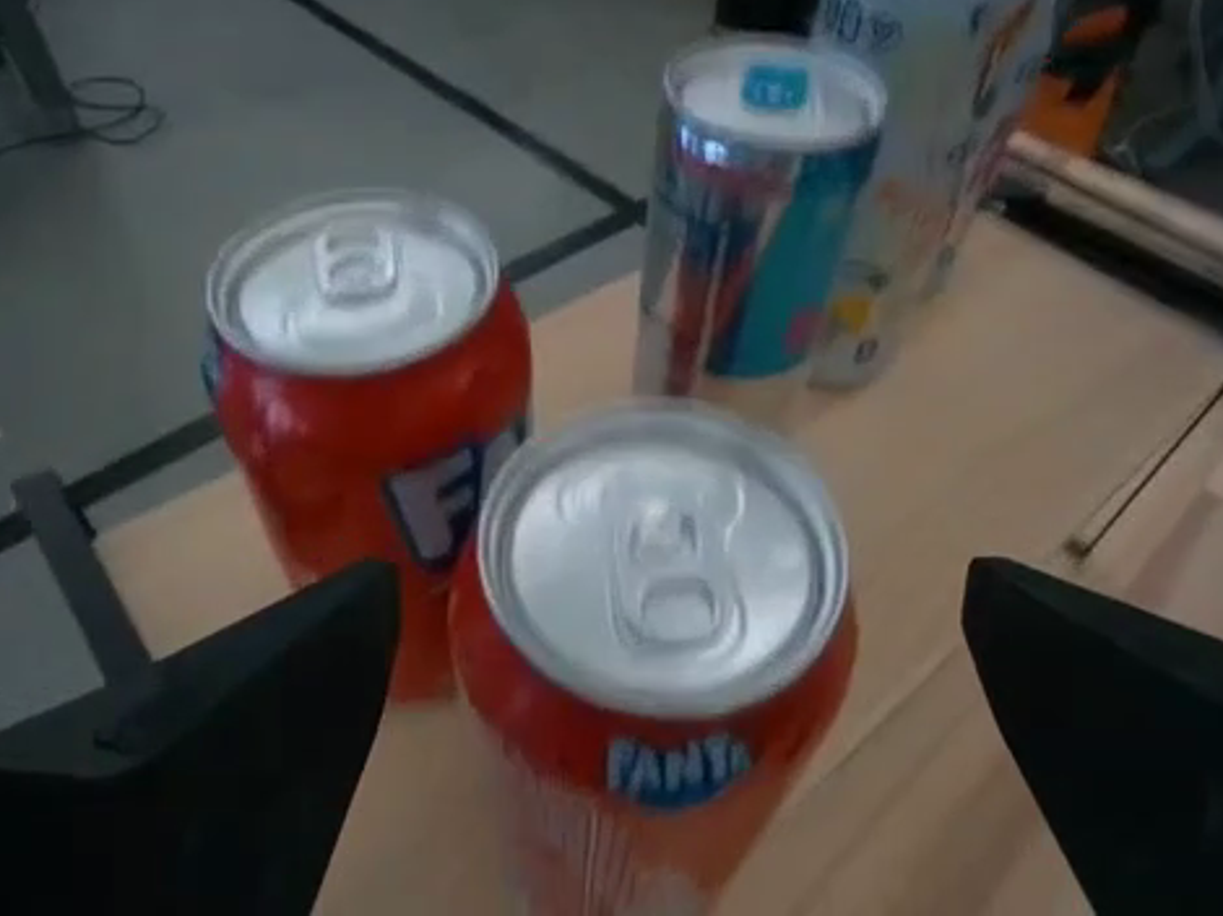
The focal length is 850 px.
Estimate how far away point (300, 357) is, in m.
0.161
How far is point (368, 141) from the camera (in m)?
2.283
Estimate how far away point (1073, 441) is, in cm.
31.0
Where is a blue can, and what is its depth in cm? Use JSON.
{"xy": [774, 110], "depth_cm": 19.1}
